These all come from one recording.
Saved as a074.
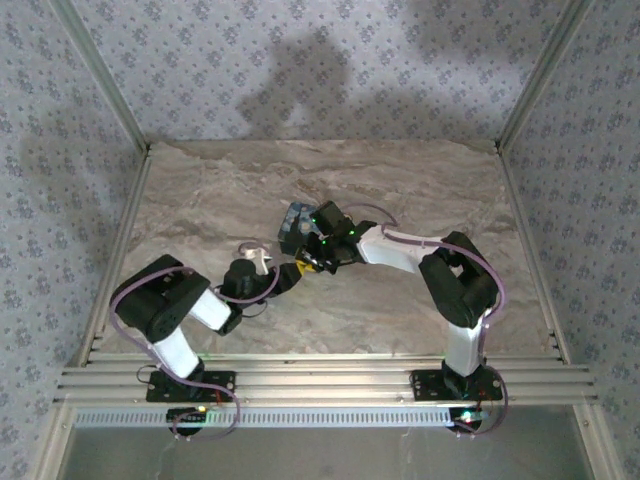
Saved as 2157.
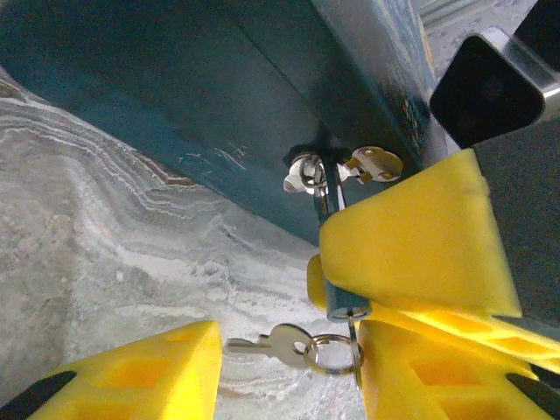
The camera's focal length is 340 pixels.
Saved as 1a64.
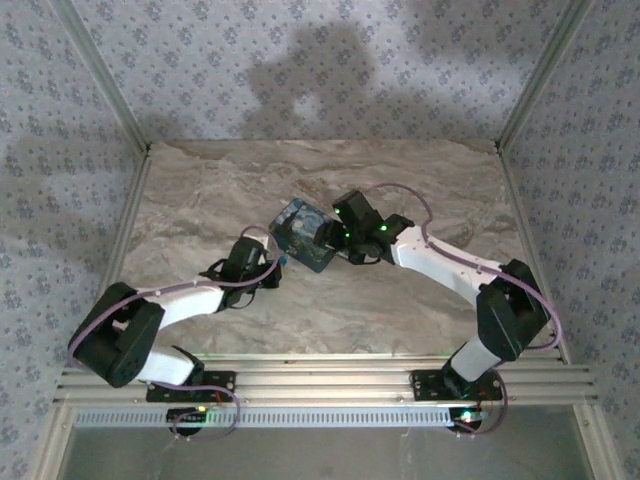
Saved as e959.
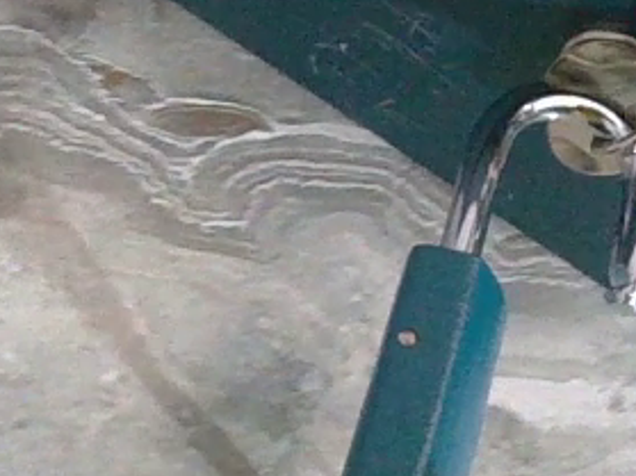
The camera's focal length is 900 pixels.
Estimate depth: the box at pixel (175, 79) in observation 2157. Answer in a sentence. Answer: In camera coordinates, the box at pixel (175, 79) in observation 2157 has a depth of 3.1 in.
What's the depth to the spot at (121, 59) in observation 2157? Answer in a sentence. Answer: Measured from the camera, the spot at (121, 59) in observation 2157 is 3.0 in away.
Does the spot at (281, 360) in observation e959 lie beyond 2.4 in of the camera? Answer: Yep
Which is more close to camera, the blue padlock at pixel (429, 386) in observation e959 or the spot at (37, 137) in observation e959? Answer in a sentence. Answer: For the blue padlock at pixel (429, 386) in observation e959 versus the spot at (37, 137) in observation e959, closer to the camera is the blue padlock at pixel (429, 386) in observation e959.
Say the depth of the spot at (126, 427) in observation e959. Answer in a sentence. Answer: In camera coordinates, the spot at (126, 427) in observation e959 has a depth of 4.5 in.
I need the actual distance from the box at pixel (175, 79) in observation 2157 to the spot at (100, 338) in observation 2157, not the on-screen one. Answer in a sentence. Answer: As the crow flies, the box at pixel (175, 79) in observation 2157 to the spot at (100, 338) in observation 2157 is 2.7 in.
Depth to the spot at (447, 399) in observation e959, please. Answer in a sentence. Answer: The spot at (447, 399) in observation e959 lies at roughly 3.2 in from the camera.
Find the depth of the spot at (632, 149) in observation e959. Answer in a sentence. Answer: Measured from the camera, the spot at (632, 149) in observation e959 is 3.6 in away.
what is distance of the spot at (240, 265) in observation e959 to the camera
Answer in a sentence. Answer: The picture puts the spot at (240, 265) in observation e959 at a depth of 4.8 in.
